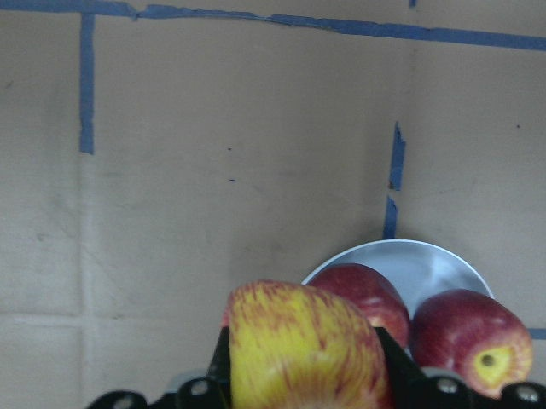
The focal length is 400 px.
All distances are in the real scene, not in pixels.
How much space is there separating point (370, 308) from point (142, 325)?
7.15 inches

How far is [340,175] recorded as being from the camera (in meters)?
0.31

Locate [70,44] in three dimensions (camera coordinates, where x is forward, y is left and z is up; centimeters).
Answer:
(28.0, 14.4, 11.4)

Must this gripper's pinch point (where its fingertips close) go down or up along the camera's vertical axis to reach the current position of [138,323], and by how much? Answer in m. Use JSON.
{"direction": "down", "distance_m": 0.036}

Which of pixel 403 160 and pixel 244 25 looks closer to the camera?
pixel 244 25

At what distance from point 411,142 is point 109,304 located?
0.879 ft

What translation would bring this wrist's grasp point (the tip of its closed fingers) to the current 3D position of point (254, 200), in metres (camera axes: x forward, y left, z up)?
(0.145, 0.027, 0.062)

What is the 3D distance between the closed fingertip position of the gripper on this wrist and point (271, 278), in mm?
157

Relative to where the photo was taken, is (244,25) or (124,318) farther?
(124,318)

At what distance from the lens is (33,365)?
1.041 ft

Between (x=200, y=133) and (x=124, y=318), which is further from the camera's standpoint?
(x=124, y=318)

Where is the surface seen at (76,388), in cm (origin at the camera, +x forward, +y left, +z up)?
(32.2, 16.2, -14.9)

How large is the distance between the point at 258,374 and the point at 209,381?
0.02m

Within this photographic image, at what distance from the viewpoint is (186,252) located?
309 mm

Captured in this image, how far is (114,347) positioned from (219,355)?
0.23m

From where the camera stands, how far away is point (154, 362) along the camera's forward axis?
323 mm

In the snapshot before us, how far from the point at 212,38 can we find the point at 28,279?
230 millimetres

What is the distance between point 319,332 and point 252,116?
196 millimetres

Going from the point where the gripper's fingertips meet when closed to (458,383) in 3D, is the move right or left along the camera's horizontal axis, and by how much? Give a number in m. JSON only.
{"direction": "right", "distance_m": 0.040}

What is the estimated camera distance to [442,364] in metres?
0.27

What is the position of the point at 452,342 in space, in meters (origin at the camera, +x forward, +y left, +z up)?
(0.268, -0.121, -0.092)

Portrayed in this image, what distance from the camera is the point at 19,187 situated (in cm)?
29.4

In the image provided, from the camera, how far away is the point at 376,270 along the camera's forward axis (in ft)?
1.01

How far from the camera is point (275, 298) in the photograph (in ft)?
0.50

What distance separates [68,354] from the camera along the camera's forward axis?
0.32 m
